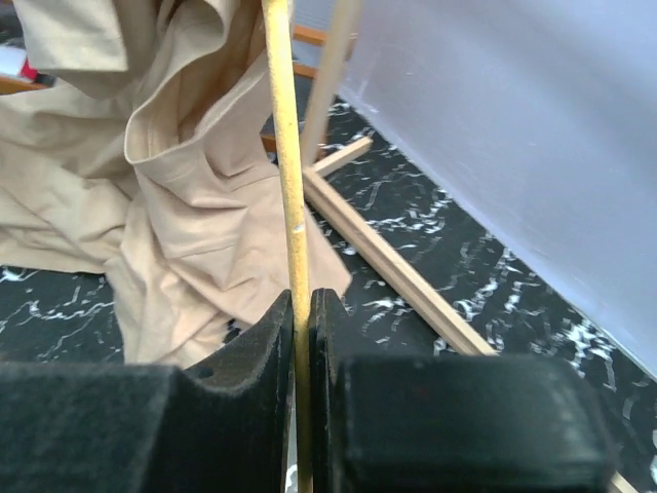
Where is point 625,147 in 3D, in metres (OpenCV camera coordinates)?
(0.324, -0.112, 0.436)

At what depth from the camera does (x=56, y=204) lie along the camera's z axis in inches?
16.07

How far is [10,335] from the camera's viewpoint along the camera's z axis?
36.5 centimetres

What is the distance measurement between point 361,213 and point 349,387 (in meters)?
0.507

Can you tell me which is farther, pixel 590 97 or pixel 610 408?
pixel 590 97

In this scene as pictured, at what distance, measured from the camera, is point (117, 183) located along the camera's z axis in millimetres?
408

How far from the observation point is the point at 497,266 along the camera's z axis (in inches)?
21.67

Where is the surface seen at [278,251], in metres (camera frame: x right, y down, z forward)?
(-0.056, 0.001, 0.451)

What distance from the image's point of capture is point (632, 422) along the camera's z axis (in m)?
0.475

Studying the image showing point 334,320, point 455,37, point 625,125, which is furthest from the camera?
point 455,37

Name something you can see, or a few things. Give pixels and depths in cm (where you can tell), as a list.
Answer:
- hanger [287, 153]
- t-shirt [175, 186]: 32.1 cm

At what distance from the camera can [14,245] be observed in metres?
0.403

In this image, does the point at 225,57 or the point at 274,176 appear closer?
the point at 225,57

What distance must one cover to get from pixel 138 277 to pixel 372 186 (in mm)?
331

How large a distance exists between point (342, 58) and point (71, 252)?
33.3 centimetres

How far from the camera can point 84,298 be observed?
1.303ft

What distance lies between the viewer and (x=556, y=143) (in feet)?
1.577

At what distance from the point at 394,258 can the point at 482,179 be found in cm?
20.7
